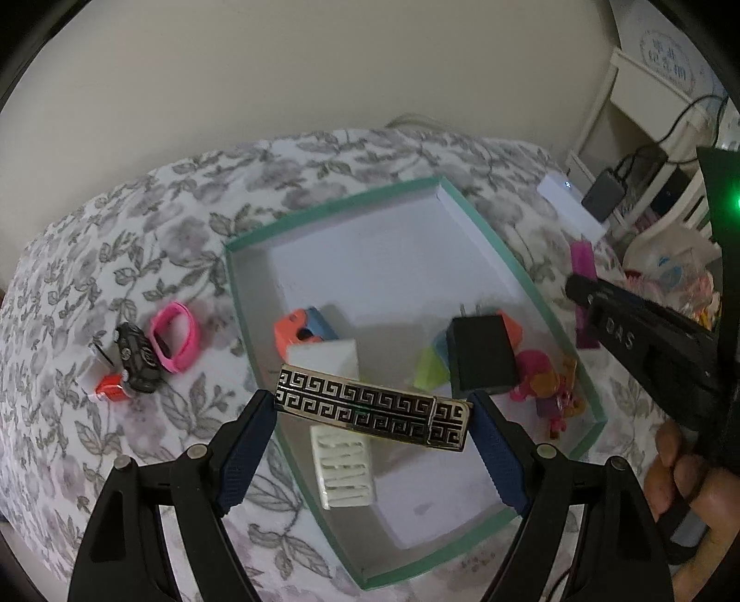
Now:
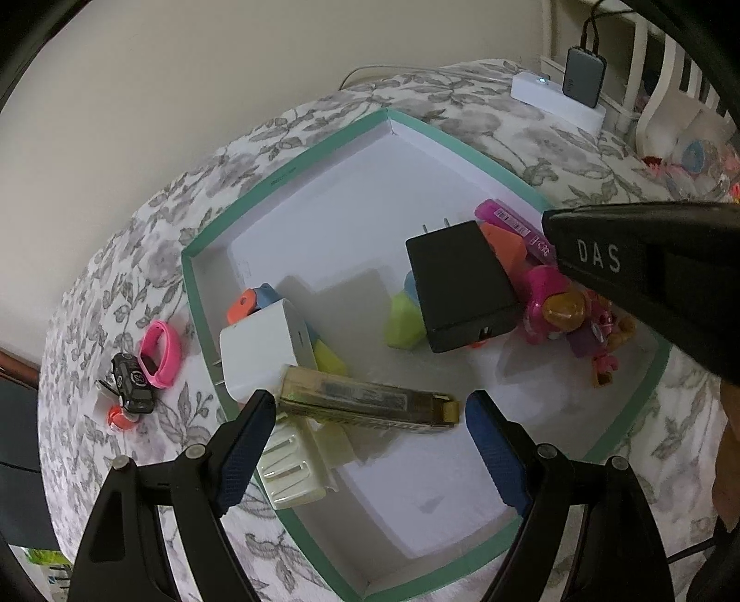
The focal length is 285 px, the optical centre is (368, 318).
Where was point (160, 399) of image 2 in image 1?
[166, 381]
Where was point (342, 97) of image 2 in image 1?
[394, 138]
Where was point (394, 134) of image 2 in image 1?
[437, 199]
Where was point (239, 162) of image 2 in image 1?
[285, 166]
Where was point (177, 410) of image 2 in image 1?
[188, 398]
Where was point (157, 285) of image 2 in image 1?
[176, 261]
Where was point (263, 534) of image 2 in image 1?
[269, 525]
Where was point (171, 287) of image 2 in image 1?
[195, 271]
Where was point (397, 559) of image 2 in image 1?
[390, 550]
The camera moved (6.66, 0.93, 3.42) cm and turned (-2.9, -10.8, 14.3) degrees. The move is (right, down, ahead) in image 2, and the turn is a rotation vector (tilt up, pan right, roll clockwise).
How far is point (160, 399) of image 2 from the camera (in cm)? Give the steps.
In image 1: (166, 381)
Lens distortion: too large to triangulate
Estimated depth: about 19.5 cm
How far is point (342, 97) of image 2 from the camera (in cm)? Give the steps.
In image 1: (394, 138)
Lens distortion: too large to triangulate
Estimated depth: about 28.9 cm
